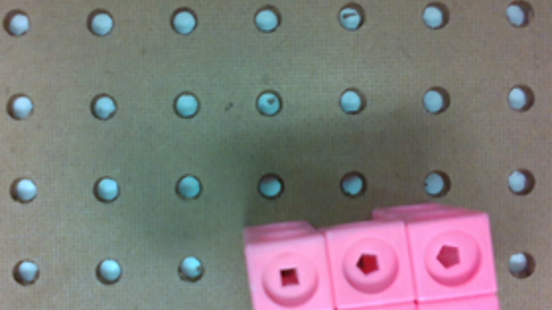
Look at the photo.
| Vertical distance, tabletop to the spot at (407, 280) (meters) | 0.040 |
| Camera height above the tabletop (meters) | 0.185 |
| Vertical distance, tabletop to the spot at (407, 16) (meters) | 0.000 |
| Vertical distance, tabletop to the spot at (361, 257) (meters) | 0.031 |
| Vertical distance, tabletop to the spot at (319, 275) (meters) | 0.040 |
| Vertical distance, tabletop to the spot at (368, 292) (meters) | 0.040 |
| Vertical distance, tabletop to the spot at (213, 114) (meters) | 0.000 |
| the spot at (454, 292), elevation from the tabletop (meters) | 0.040 |
